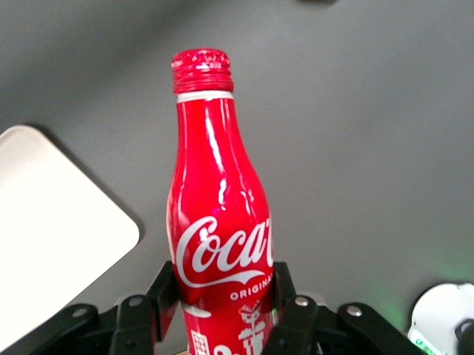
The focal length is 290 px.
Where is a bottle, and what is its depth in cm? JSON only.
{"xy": [221, 222], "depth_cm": 11.7}
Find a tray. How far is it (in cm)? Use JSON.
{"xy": [52, 237], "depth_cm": 48.3}
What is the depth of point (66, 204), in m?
0.475
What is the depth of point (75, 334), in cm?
9.4
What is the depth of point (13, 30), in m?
0.412
